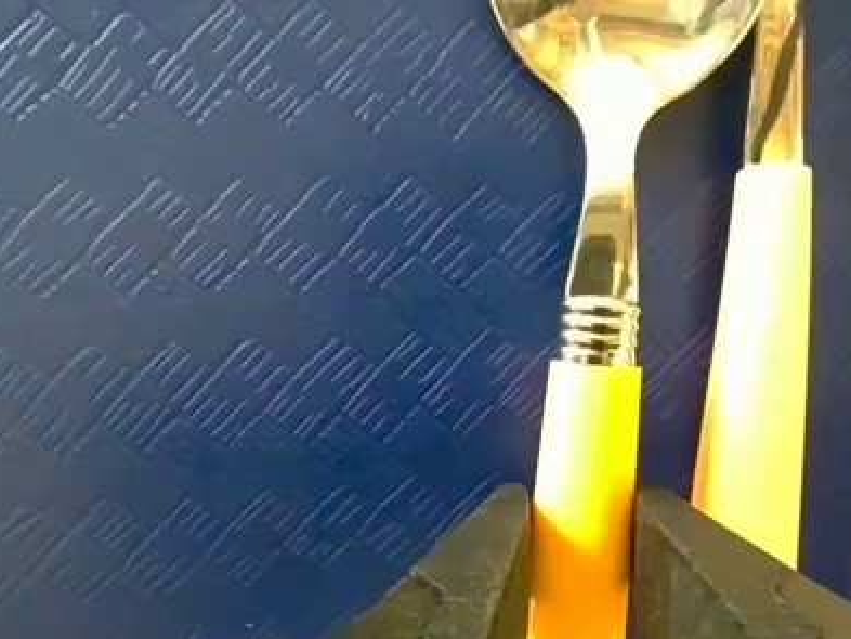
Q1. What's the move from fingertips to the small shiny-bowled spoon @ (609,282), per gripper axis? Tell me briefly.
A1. Estimate: 0.3 centimetres right, 3.5 centimetres up and 0.5 centimetres forward.

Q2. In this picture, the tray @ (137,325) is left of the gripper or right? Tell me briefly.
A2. Going by the photo, left.

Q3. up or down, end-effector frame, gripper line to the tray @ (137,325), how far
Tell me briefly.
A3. It's 2.9 centimetres up.

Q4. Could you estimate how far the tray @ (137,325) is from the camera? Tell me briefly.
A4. Maybe 10.2 centimetres.

